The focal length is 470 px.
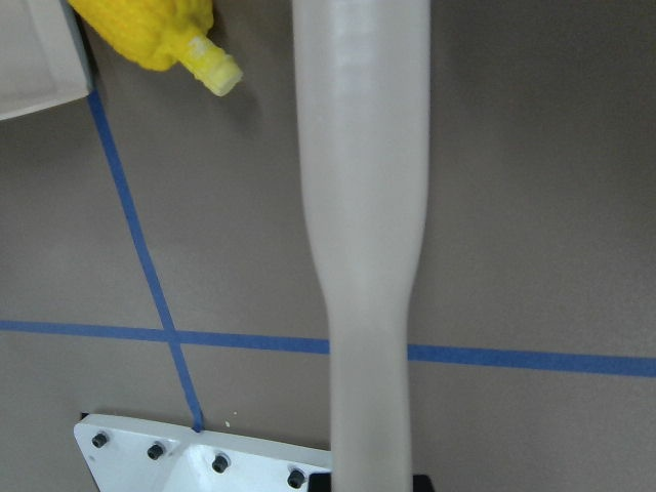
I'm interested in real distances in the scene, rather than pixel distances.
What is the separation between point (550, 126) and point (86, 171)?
267mm

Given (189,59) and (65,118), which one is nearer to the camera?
(189,59)

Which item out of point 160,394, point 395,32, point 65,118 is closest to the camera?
point 395,32

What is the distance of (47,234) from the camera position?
33.9 centimetres

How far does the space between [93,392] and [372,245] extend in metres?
0.369

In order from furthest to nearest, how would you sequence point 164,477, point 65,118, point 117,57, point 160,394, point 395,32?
point 160,394, point 164,477, point 65,118, point 117,57, point 395,32

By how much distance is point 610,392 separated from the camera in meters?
0.222

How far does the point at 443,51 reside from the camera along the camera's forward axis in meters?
0.195

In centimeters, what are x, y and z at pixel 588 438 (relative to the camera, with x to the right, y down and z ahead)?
(12.9, 9.7, 23.6)

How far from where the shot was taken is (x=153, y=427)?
1.204 ft

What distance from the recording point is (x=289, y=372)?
297 mm

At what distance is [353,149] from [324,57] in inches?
0.88

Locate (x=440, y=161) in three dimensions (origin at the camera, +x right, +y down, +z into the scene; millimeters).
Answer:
(50, -37, 213)

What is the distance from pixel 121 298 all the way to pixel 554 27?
0.996ft

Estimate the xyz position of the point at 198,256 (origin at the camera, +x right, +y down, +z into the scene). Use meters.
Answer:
(-0.080, 0.008, 0.291)

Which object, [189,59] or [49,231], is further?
[49,231]

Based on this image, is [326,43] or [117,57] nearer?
[326,43]

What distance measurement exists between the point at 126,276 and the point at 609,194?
28.7cm

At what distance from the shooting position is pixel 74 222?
0.323 metres

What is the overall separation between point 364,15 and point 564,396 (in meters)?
0.208

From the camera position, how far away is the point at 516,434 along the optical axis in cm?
25.1

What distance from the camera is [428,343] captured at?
0.251m

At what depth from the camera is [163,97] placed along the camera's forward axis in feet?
0.844
